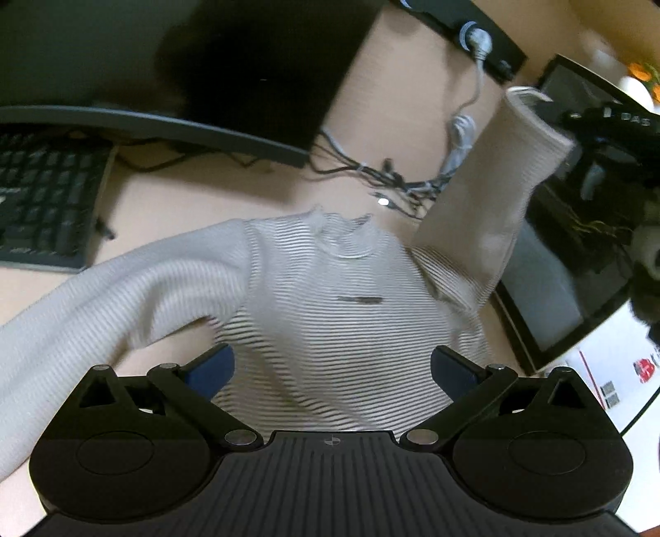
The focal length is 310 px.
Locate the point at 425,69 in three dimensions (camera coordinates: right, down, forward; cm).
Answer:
(15.0, -32.4, 38.5)

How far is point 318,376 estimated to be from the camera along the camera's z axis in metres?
0.221

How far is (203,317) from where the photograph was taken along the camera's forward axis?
0.723 feet

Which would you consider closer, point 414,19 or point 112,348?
point 112,348

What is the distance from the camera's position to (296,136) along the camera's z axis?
0.774ft

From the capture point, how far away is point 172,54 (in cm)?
15.6

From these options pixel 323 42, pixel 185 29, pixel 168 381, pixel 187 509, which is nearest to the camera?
pixel 187 509

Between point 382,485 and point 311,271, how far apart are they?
9.19 inches

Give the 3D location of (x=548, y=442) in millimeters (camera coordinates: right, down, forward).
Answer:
(49, 37, 48)

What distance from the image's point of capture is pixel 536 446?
0.048 meters

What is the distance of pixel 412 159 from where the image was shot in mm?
524

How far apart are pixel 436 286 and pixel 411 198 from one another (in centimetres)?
23.7

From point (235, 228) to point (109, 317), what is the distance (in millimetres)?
141

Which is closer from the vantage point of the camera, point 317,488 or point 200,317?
point 317,488

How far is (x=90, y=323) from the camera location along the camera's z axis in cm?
17.0

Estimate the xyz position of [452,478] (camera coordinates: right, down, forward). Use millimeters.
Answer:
(23, 38, 46)

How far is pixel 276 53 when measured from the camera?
7.09 inches

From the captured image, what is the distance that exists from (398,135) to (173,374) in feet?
1.663

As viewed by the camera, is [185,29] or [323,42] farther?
[323,42]

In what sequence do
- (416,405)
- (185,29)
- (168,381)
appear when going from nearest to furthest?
(168,381)
(185,29)
(416,405)

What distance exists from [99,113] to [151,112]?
4.5cm

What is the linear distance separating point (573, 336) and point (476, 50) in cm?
42.1

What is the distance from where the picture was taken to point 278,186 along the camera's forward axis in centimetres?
38.6
